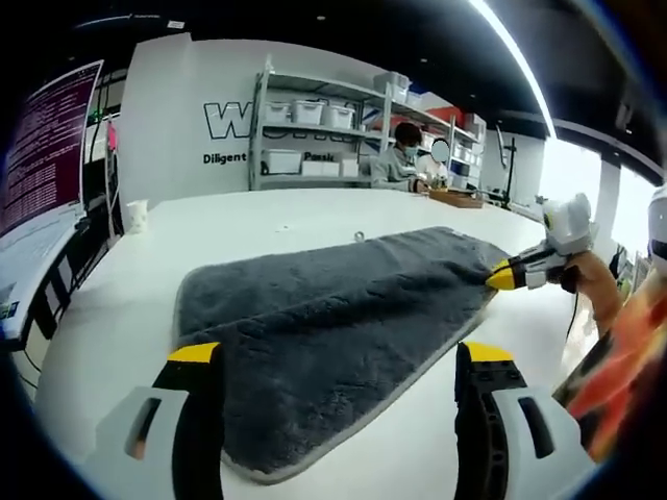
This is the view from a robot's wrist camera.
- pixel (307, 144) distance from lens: 2.650 meters
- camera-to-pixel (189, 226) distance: 0.502 meters
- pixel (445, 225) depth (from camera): 0.709 meters
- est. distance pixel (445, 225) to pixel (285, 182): 2.281 meters
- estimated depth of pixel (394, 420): 0.136 meters
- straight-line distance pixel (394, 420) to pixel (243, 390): 0.125 meters
